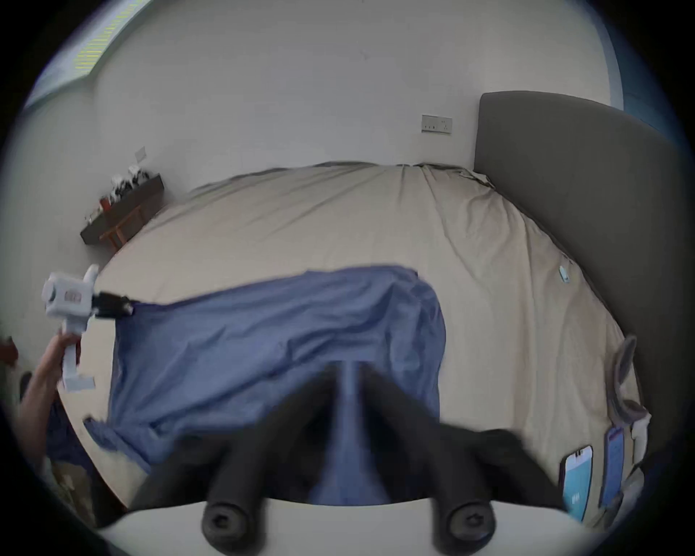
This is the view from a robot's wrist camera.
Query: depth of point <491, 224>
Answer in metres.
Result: 0.508
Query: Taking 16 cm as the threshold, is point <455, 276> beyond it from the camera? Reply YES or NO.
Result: YES
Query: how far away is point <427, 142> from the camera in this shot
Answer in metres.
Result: 0.943
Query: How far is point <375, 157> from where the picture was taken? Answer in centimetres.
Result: 104.6
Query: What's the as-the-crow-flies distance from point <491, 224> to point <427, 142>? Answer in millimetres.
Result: 747
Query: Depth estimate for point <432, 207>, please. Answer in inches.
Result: 23.3
